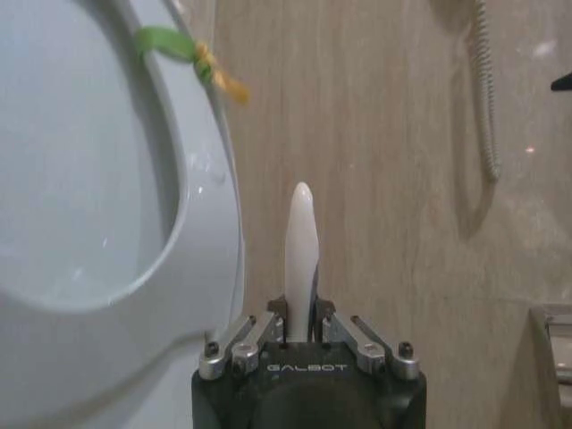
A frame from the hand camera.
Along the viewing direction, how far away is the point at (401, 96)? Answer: 0.625 meters
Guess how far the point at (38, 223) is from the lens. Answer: 0.273 meters
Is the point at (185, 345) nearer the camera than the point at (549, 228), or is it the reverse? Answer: the point at (185, 345)
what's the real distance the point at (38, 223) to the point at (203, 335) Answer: 0.190 meters
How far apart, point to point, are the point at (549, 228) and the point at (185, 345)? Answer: 0.584 meters
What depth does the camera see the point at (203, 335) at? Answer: 0.362 meters
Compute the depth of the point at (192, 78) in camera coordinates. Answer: 0.407 meters
